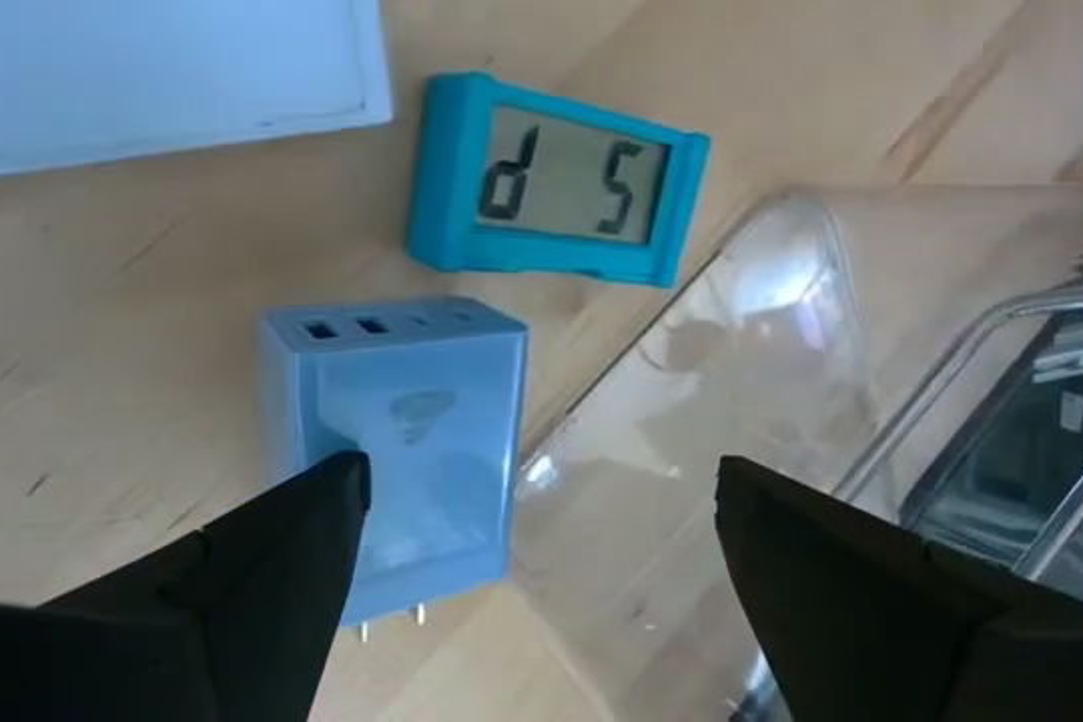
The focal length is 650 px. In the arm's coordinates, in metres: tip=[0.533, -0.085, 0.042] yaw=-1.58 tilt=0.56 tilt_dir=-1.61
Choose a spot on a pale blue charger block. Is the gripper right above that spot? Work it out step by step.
Pale blue charger block: at (400, 452)
Spot straight below the gripper: (492, 449)
Error right in the picture ~ -0.019 m
Error up in the picture ~ 0.005 m
Picture right, in the arm's axes = (cos(yaw), sin(yaw)) = (cos(-1.58), sin(-1.58)) = (-0.009, -1.000)
Picture up, in the arm's axes = (-sin(yaw), cos(yaw)) = (1.000, -0.009)
Move = error right * picture right + error up * picture up = -0.019 * (-0.009, -1.000) + 0.005 * (1.000, -0.009) = (0.005, 0.019) m
New position = tip + move = (0.533, -0.085) + (0.005, 0.019) = (0.538, -0.066) m
Length of the move = sqrt(0.005**2 + 0.019**2) = 0.01965 m
Lined up (within 0.02 m)? 0.01965 < 0.02, so yes
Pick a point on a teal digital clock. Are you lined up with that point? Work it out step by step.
Teal digital clock: at (560, 181)
Spot straight below the gripper: (492, 449)
Error right in the picture ~ 0.026 m
Error up in the picture ~ 0.045 m
Picture right, in the arm's axes = (cos(yaw), sin(yaw)) = (cos(-1.58), sin(-1.58)) = (-0.009, -1.000)
Picture up, in the arm's axes = (-sin(yaw), cos(yaw)) = (1.000, -0.009)
Move = error right * picture right + error up * picture up = 0.026 * (-0.009, -1.000) + 0.045 * (1.000, -0.009) = (0.045, -0.026) m
New position = tip + move = (0.533, -0.085) + (0.045, -0.026) = (0.578, -0.111) m
Length of the move = sqrt(0.045**2 + (-0.026)**2) = 0.052 m
Lined up (within 0.02 m)? 0.052 >= 0.02, so no
